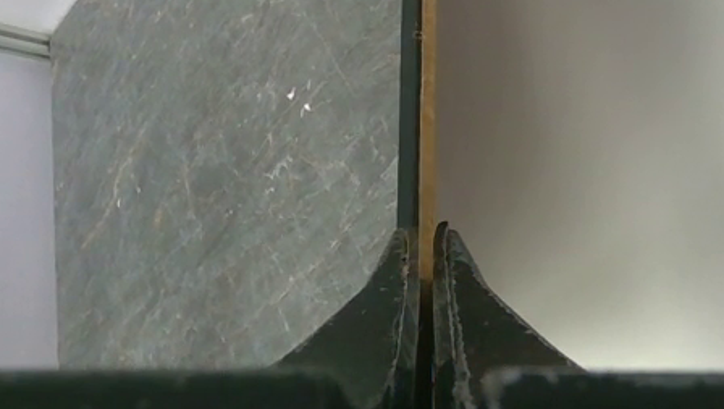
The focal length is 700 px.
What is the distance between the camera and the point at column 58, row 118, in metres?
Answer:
It's about 0.951 metres away.
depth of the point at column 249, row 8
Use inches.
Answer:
Approximately 24.0 inches.
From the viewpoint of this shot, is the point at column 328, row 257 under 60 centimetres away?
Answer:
yes
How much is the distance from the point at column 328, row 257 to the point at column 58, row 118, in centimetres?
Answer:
About 60.4 centimetres.
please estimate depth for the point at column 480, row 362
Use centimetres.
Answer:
Estimated at 7.9 centimetres.
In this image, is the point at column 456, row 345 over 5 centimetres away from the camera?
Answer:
yes
